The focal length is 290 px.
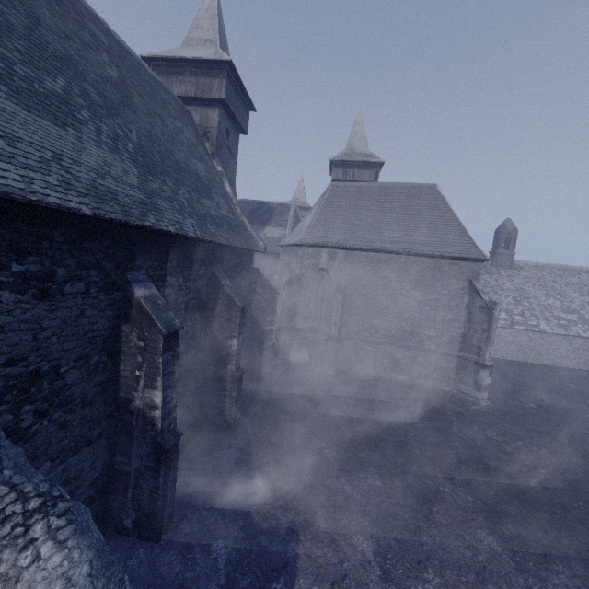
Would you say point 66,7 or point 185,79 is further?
point 185,79

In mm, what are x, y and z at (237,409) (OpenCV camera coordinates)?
(-2128, 4307, 11070)

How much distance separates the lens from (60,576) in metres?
2.59

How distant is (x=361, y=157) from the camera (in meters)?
24.2

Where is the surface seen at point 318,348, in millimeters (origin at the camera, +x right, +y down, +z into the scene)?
(1510, 3333, 18234)

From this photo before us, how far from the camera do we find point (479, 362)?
580 inches

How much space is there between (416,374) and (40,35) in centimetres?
1869

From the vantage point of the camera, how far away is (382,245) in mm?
16797

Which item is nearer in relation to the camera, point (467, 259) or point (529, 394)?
point (467, 259)

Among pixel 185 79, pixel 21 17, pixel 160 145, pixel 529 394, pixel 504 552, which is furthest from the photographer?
pixel 529 394

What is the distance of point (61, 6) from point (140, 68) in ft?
11.3

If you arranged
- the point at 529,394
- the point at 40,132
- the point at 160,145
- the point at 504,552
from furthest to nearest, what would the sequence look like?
1. the point at 529,394
2. the point at 160,145
3. the point at 504,552
4. the point at 40,132

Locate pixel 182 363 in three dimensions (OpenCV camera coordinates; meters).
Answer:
(-3.42, 2.12, 9.00)

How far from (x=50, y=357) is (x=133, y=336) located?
157 centimetres

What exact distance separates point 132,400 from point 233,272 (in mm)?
6865

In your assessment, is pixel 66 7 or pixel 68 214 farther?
pixel 66 7

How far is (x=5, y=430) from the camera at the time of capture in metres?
4.20

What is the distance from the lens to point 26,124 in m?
4.55

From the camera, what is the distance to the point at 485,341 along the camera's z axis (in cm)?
1469

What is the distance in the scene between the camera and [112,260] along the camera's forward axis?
5.79 m

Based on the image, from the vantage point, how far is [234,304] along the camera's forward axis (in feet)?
33.8

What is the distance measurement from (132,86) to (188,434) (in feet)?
37.0

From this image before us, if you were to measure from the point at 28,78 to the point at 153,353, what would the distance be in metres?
5.36
